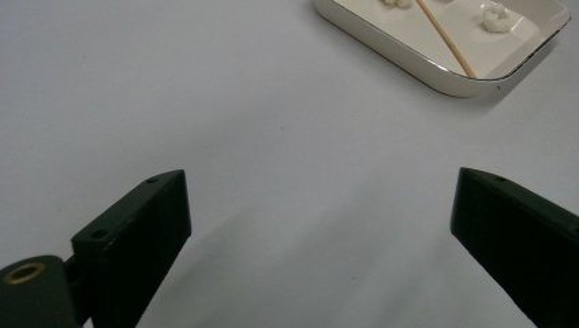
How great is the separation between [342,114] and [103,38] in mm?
155

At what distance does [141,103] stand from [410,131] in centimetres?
14.4

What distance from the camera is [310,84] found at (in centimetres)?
17.5

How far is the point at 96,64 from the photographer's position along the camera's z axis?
0.557ft

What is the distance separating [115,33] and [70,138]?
0.282ft

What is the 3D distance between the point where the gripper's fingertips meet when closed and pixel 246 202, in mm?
33

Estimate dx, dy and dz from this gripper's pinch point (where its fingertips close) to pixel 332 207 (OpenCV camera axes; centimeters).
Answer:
(0.9, 1.1, 1.7)

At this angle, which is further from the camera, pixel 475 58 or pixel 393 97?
pixel 475 58

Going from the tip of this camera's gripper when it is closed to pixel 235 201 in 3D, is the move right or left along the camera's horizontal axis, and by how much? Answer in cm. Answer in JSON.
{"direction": "left", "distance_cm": 3.3}

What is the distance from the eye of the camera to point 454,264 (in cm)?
12.0

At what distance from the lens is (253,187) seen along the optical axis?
133mm

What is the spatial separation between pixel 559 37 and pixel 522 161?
14.7cm

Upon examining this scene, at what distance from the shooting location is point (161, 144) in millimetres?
142

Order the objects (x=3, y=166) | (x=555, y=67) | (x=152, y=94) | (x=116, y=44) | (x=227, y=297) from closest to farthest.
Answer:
(x=227, y=297) < (x=3, y=166) < (x=152, y=94) < (x=116, y=44) < (x=555, y=67)

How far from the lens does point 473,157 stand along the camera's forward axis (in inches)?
6.00

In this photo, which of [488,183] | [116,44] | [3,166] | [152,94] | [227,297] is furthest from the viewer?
[116,44]

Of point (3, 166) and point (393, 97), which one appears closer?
point (3, 166)

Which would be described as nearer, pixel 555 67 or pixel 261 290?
pixel 261 290

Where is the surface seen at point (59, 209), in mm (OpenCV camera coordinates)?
(-94, 19, 120)

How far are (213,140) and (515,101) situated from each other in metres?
0.181

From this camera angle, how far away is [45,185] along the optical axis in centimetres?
12.5

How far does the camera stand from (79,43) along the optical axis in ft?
0.589

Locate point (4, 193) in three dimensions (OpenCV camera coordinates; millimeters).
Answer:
(-118, 12, 122)

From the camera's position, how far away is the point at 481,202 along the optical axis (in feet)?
0.265

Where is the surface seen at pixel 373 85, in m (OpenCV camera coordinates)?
(0.050, -0.047, 0.178)

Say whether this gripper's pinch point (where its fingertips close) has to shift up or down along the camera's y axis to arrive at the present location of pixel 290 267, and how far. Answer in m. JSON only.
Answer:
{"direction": "down", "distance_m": 0.032}

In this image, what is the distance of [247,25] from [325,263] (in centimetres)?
16.7
